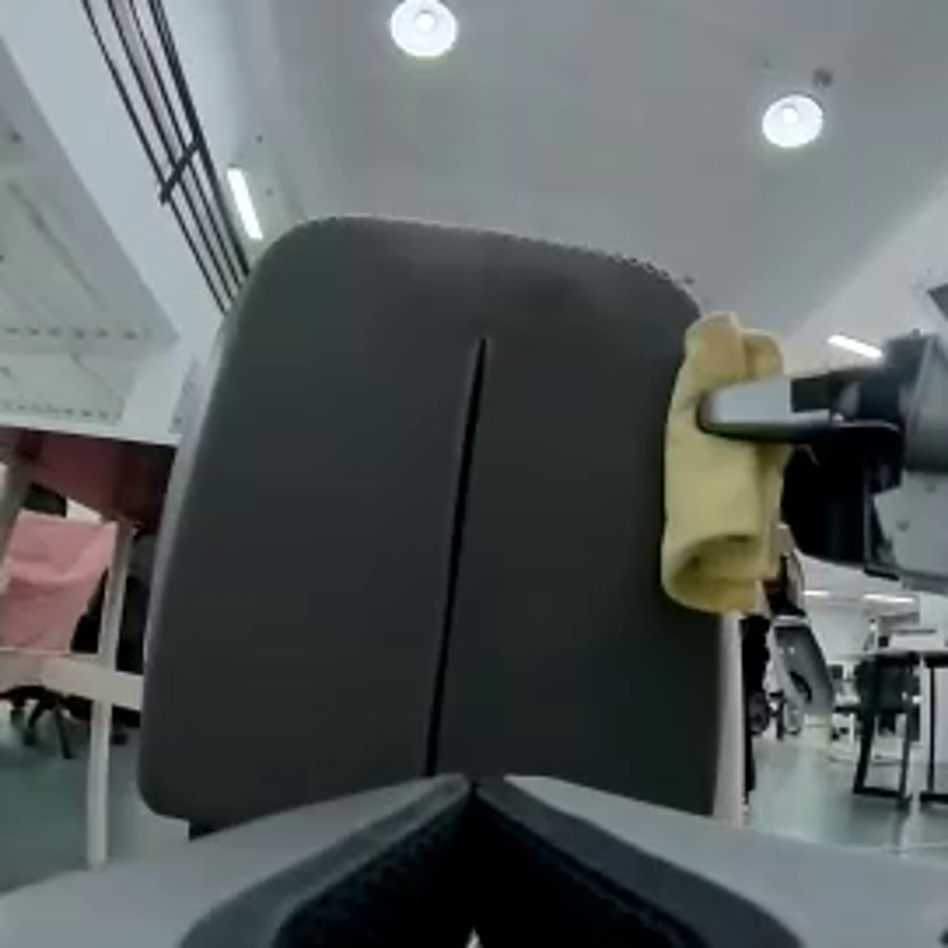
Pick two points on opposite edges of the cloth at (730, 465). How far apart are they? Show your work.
True size ≈ 6.6 cm
Endpoints: (664, 463), (783, 467)
Size in pixels = √((783 - 664)² + (467 - 463)²) = 119 px
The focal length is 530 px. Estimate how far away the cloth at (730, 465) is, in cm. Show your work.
Distance from the camera = focal length · true size / size in pixels = 530 · 6.6 / 119 = 29.4 cm
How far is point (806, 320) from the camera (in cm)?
638.4
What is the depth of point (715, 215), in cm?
546.1
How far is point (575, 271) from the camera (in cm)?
32.2
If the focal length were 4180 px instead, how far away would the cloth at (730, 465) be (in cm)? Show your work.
Distance from the camera = focal length · true size / size in pixels = 4180 · 6.6 / 119 = 231.8 cm
